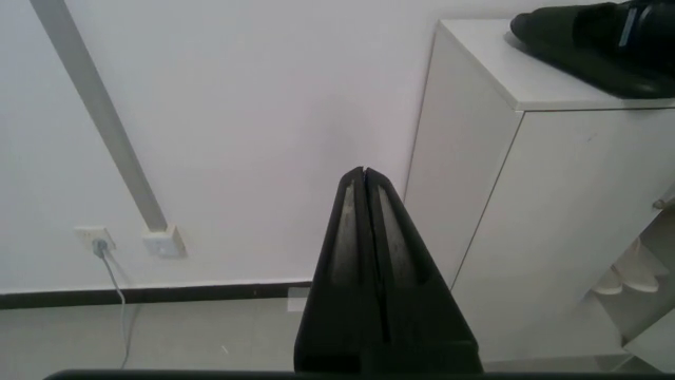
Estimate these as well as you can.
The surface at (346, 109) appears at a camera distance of 67.5 cm.
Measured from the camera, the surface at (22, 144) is 67.7 cm away.
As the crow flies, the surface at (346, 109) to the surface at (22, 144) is 64.9 cm.
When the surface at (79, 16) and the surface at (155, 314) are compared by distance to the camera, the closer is the surface at (79, 16).
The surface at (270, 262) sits 96.2 cm from the camera.
